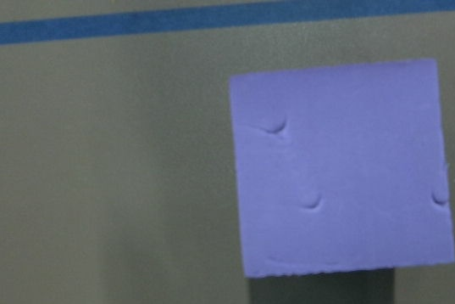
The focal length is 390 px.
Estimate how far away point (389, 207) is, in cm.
11.3
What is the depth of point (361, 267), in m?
0.113
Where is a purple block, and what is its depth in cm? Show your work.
Position in the image: (339, 170)
Edge pixels: (236, 177), (445, 160)
Size in the image = √((445 - 236)² + (177 - 160)²) = 210 px
Actual size ≈ 6.0 cm
Distance = focal length × actual size / size in the image = 390 × 6.0 / 210 = 11.1 cm
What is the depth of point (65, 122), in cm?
17.7
